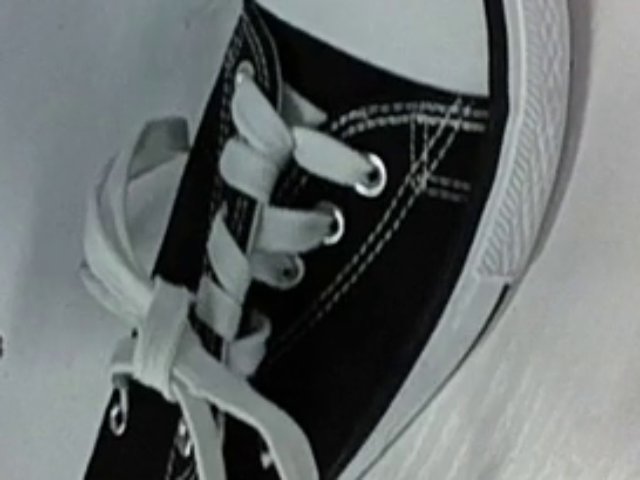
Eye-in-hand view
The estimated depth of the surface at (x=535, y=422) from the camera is 0.185 m.
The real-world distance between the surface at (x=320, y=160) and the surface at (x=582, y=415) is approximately 0.085 m.
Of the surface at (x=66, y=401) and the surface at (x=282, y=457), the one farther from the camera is the surface at (x=66, y=401).
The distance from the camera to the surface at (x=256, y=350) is 0.176 m.
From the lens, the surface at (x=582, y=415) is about 0.179 m away.
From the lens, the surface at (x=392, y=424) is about 0.188 m away.
